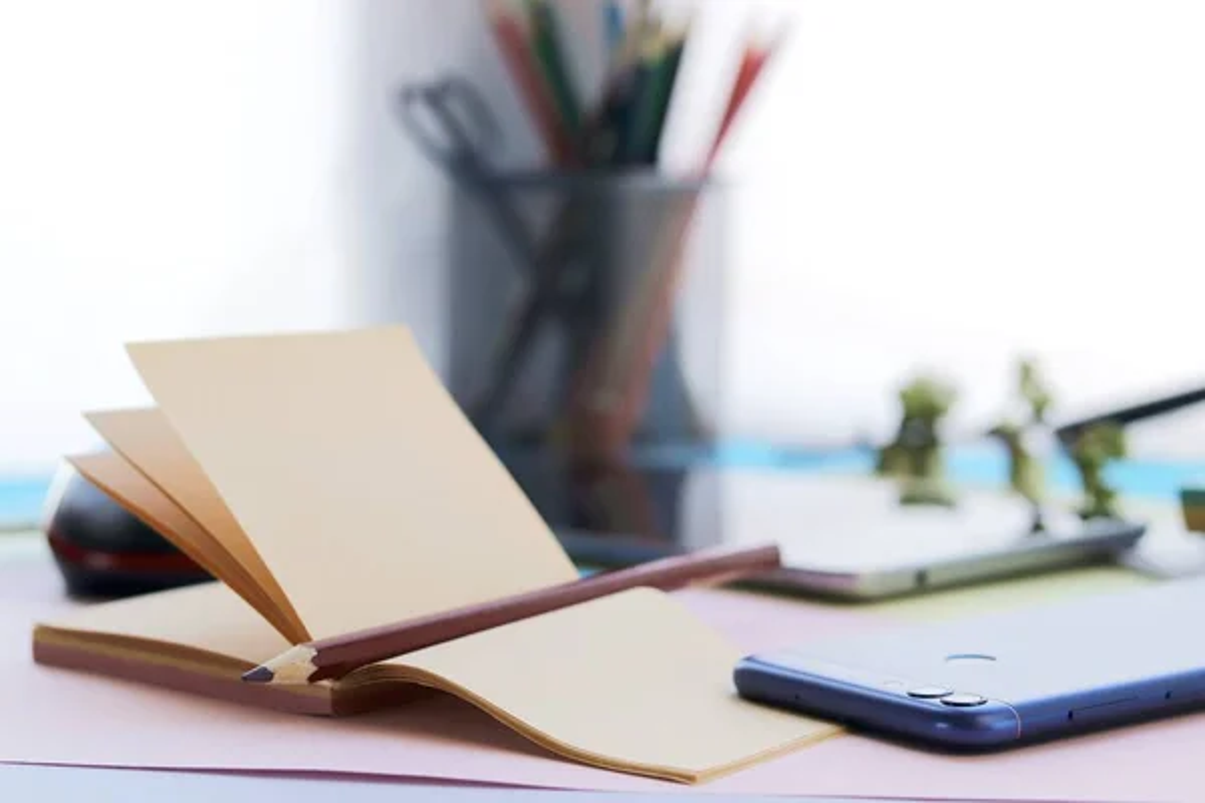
For the cream colored page at column 354, row 472 and the tablet, whose distance to the camera is larger?
=> The tablet
Would you say the open notebook is behind pixel column 93, row 253, depth-wise, from the camera's view? (yes/no)
=> No
Distance of the red colored pencil at column 649, row 310 from the lens? Roughly is fine.
=> 1079 mm
Tell which is farther away: the scissors at column 470, row 165 or the colored pencil at column 505, row 611.
=> The scissors
Report the depth value at pixel column 1099, row 135. Roughly is fine.
=> 1120 mm
Find the depth of pixel column 414, row 583. Roughly is fine.
=> 676 mm
I'd like the distance from the camera to pixel column 147, row 97. Roughly is fine.
=> 1061 mm
